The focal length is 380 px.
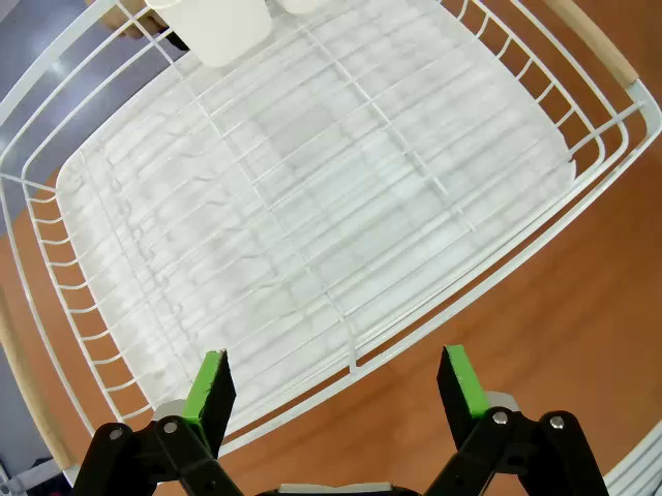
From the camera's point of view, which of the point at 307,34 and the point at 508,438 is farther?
the point at 307,34

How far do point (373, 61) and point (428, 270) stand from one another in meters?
0.193

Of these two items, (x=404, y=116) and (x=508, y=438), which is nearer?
(x=508, y=438)

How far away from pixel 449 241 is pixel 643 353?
0.734 feet

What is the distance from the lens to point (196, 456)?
0.271 feet

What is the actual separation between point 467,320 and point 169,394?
10.34 inches

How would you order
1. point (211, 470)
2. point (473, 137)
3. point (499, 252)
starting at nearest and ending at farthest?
point (211, 470) → point (499, 252) → point (473, 137)

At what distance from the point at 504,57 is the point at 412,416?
1.083 ft

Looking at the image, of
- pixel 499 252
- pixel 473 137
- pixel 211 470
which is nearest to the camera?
pixel 211 470

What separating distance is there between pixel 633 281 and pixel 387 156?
0.251 m

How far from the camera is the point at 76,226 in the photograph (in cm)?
33.0

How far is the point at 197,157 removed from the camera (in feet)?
1.048

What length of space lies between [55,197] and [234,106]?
0.743ft

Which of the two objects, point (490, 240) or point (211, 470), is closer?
point (211, 470)

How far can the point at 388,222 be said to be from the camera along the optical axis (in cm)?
29.2

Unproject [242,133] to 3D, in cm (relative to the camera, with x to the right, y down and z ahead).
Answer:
(-7.8, -10.7, 31.6)

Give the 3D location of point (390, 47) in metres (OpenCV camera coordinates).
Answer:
(0.055, -0.192, 0.309)

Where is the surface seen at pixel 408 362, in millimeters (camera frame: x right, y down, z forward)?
(60, 84, 279)

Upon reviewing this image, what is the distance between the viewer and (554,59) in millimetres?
288

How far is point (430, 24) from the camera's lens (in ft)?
1.008

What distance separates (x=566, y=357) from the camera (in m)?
0.260

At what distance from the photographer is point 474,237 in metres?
0.283

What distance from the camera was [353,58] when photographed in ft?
1.023
